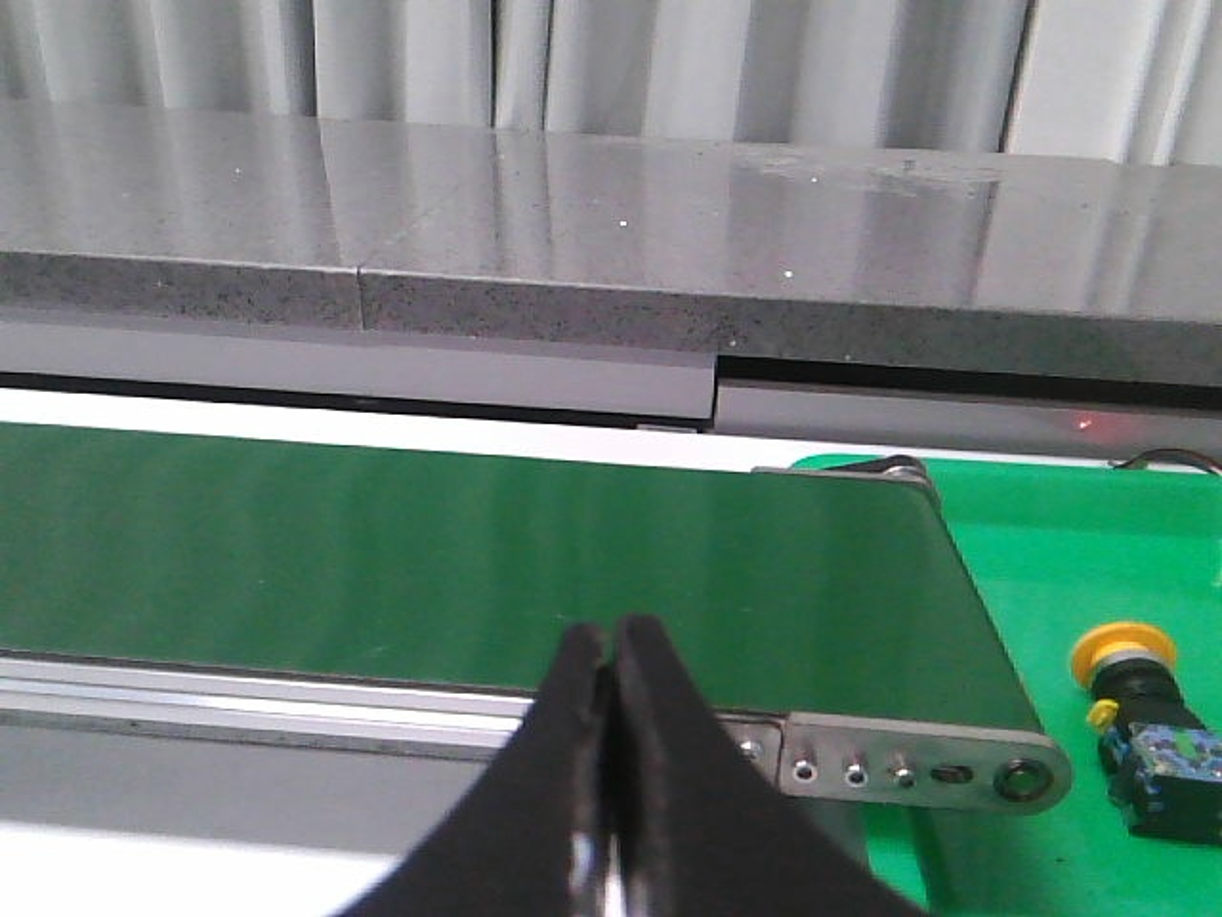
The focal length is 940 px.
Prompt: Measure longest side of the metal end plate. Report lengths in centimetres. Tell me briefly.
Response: Maybe 8.1 centimeters.

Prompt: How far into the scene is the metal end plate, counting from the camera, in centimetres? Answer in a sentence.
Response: The depth is 27.0 centimeters.

